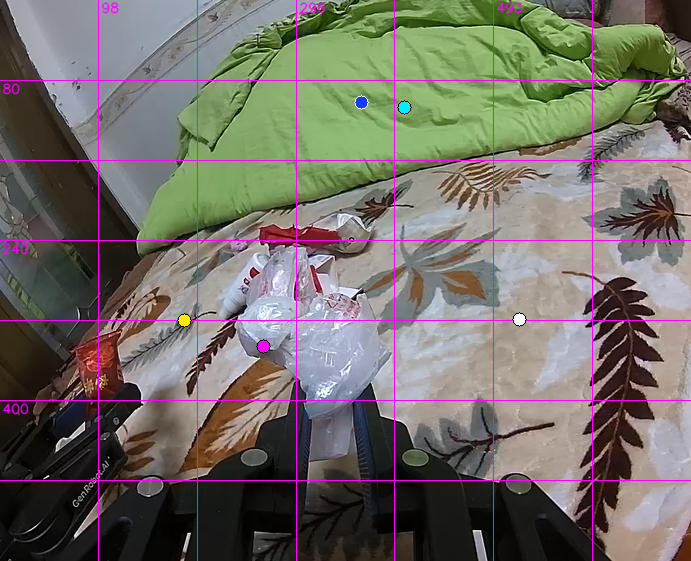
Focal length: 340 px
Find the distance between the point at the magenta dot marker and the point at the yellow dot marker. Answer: Around 365 millimeters.
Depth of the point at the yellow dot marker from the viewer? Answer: Maybe 427 millimeters.
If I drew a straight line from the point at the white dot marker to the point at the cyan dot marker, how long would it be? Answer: About 470 millimeters, straight-line.
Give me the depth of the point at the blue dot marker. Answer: Its depth is about 578 millimeters.
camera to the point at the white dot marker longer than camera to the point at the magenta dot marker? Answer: Yes.
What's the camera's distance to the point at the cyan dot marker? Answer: The camera is 550 millimeters from the point at the cyan dot marker.
